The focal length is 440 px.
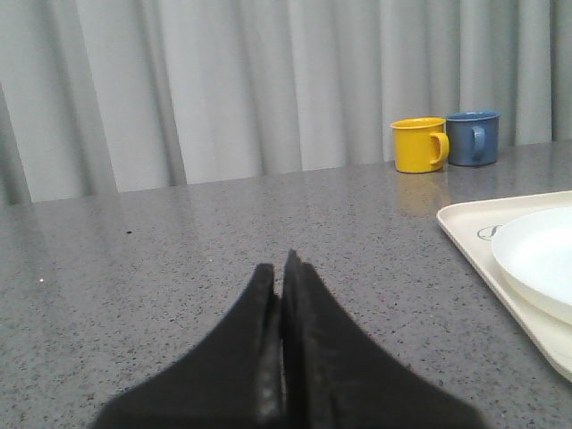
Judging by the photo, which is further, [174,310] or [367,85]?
[367,85]

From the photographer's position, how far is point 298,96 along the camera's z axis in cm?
68.6

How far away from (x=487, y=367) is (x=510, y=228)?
6.21 inches

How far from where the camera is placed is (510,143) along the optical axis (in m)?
0.716

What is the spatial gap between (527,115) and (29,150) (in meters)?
0.790

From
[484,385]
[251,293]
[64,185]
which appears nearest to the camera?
[251,293]

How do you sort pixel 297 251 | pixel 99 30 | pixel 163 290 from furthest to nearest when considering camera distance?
pixel 99 30
pixel 297 251
pixel 163 290

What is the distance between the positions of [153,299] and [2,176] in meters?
0.523

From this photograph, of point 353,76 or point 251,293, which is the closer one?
point 251,293

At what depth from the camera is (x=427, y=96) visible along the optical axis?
27.26 inches

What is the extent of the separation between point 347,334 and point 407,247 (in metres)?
0.330

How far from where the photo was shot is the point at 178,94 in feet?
2.230

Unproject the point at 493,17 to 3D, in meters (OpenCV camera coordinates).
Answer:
(0.308, -0.264, 0.658)

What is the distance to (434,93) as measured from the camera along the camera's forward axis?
27.42 inches

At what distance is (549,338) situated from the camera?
0.250 meters

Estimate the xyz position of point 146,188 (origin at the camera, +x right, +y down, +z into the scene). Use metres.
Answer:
(-0.234, -0.011, 0.731)

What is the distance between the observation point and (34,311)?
14.71 inches

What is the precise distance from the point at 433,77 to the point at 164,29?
41.6cm

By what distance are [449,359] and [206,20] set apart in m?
0.571

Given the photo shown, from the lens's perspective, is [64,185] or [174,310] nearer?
[174,310]

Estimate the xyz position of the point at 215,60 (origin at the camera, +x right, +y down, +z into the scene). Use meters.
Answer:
(-0.107, -0.203, 0.665)

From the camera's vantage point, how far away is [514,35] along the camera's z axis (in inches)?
26.40

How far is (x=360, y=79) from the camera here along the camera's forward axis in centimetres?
68.6
